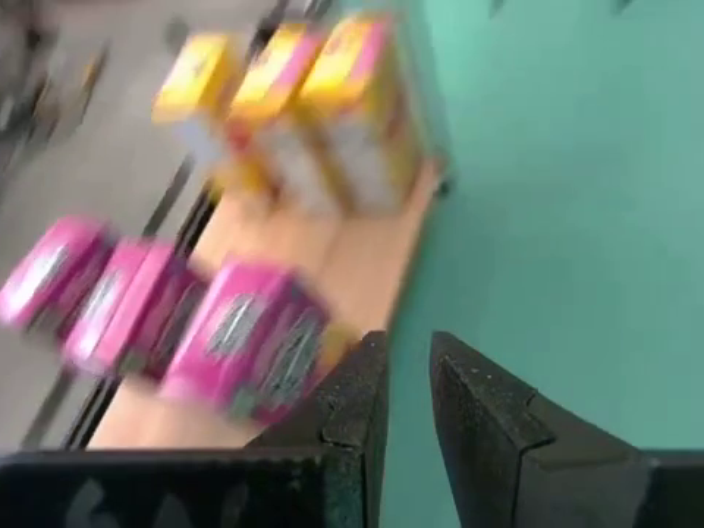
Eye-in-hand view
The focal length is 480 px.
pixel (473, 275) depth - 14.7 inches.
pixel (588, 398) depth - 11.9 inches.
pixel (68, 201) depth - 82.9 inches.
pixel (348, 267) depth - 14.2 inches.
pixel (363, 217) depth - 15.0 inches.
